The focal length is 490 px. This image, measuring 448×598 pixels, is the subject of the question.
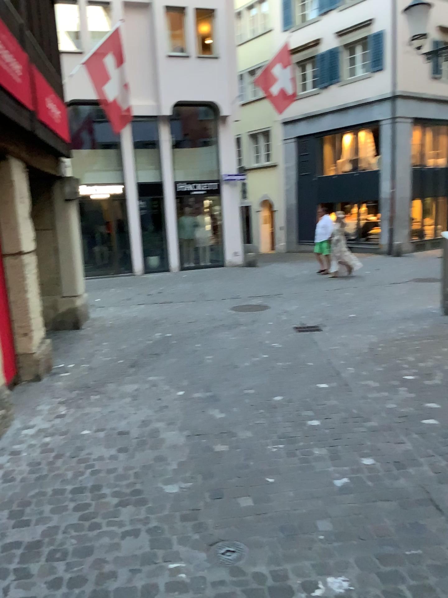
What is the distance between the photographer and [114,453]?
10.5 ft

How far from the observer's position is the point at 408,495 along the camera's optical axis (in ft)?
8.55

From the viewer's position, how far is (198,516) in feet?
8.11

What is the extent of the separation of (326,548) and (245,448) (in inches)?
42.6

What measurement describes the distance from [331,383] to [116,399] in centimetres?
191

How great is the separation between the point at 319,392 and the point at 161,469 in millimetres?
1768

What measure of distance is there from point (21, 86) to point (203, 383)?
305 centimetres

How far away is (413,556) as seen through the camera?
6.95 feet

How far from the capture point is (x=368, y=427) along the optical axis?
138 inches

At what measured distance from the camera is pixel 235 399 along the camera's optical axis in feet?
13.6

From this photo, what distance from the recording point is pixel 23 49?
4371 mm

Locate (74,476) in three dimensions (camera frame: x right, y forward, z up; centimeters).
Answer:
(-87, 292, -108)

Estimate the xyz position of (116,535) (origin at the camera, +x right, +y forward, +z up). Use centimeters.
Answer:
(-50, 233, -114)

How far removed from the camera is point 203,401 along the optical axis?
162 inches

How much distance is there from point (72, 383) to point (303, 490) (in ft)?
9.17

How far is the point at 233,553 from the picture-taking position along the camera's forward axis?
219cm

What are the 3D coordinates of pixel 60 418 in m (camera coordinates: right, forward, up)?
(-1.27, 3.87, -0.98)
